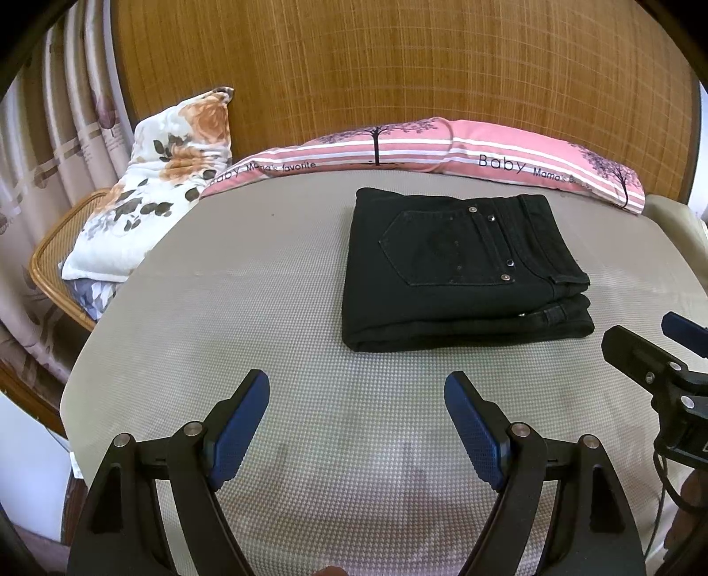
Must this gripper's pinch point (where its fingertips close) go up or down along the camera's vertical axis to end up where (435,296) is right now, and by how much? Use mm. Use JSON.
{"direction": "up", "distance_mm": 37}

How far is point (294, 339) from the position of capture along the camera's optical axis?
9.65 inches

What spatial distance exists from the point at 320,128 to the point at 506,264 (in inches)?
23.14

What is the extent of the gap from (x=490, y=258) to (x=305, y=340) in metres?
0.20

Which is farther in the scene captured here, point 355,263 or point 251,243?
point 251,243

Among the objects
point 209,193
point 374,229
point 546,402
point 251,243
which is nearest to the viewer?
point 546,402

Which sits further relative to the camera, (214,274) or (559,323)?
(214,274)

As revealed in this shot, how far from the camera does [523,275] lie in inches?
9.13

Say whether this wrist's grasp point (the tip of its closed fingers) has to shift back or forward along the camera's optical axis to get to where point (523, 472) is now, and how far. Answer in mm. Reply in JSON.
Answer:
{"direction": "back", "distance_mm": 79}

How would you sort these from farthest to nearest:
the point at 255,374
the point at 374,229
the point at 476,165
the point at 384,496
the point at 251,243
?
the point at 476,165 → the point at 251,243 → the point at 374,229 → the point at 384,496 → the point at 255,374

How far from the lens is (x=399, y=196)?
12.78 inches

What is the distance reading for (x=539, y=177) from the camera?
398 millimetres

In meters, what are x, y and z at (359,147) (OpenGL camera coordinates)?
(0.008, 0.284, -0.455)

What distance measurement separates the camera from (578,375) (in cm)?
18.1

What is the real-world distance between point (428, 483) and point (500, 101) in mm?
721

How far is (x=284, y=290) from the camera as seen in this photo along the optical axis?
0.959 feet

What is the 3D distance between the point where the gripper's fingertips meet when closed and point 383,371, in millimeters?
90

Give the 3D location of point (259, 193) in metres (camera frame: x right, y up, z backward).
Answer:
(-0.189, 0.208, -0.487)

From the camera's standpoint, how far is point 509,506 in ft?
0.14

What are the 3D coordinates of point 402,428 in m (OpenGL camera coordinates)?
(0.034, -0.093, -0.180)

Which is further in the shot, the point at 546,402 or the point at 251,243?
the point at 251,243

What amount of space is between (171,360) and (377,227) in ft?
0.88

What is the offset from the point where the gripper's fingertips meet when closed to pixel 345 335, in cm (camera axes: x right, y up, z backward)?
(-0.7, 0.6, -9.0)

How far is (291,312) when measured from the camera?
0.27m

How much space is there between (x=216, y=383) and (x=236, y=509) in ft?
0.38

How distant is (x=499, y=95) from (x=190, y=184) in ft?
2.58

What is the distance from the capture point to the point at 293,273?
0.31 meters
